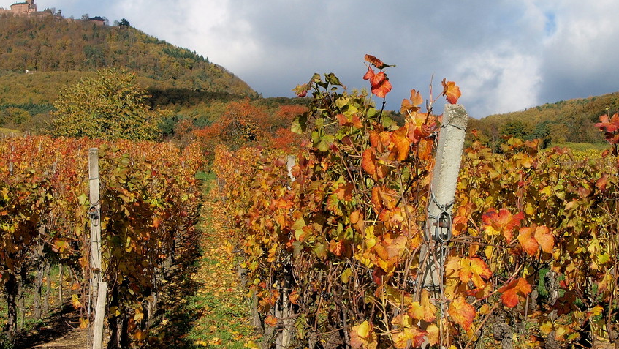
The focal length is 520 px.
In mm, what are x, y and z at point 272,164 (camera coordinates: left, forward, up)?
(524, 7612, 141)

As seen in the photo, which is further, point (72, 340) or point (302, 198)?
point (72, 340)

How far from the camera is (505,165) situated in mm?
5843

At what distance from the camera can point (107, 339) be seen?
652cm

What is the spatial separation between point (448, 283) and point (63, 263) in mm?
6198

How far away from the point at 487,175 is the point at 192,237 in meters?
12.5

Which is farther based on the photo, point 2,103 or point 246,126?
point 2,103

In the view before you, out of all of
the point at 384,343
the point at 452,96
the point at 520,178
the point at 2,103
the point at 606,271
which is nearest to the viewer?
the point at 452,96

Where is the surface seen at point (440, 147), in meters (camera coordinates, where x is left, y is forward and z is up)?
(-0.50, 1.95, 0.10)

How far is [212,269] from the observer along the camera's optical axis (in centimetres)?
1355

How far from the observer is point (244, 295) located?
440 inches

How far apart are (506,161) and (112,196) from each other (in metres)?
4.50

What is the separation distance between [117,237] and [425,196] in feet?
14.6

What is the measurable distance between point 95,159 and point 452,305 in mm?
4204

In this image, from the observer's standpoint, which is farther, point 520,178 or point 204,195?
point 204,195

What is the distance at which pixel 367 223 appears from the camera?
282cm

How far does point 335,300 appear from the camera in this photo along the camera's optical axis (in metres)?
4.34

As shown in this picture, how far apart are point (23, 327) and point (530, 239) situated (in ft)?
30.2

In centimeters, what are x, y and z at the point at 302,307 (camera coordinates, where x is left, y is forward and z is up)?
(7, 569, -143)

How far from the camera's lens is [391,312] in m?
2.85

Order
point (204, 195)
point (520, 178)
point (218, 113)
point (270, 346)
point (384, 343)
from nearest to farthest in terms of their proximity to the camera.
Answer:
point (384, 343) < point (520, 178) < point (270, 346) < point (204, 195) < point (218, 113)

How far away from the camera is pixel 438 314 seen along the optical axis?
6.70 ft

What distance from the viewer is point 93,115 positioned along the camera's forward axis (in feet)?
95.7
